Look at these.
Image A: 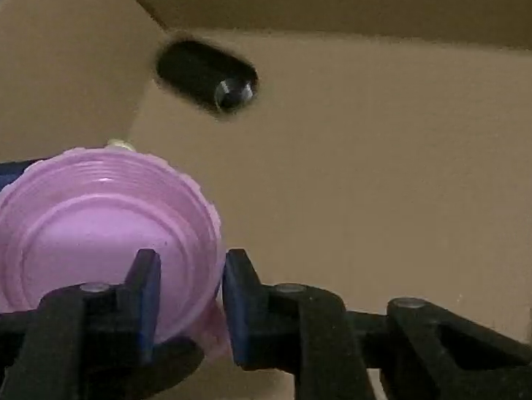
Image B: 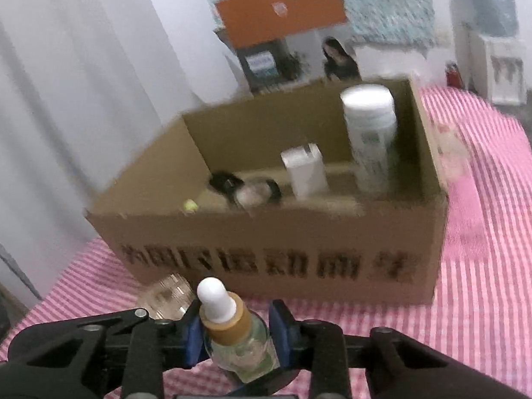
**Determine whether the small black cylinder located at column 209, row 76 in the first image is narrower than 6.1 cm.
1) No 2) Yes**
2

